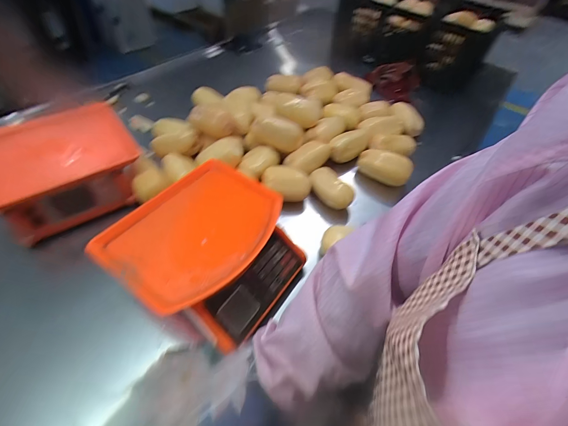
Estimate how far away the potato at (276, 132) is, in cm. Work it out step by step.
Opposite edges: (253, 123), (303, 143)
True size: about 14.2 cm
Apparent size = sqrt((303 - 253)^2 + (143 - 123)^2) = 54 px
Focal length: about 280 px
Depth = focal length * true size / apparent size = 280 * 14.2 / 54 = 73.6 cm
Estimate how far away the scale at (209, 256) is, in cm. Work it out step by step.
Opposite edges: (135, 209), (265, 322)
True size: about 31.9 cm
Apparent size = sqrt((265 - 135)^2 + (322 - 209)^2) = 172 px
Depth = focal length * true size / apparent size = 280 * 31.9 / 172 = 51.9 cm
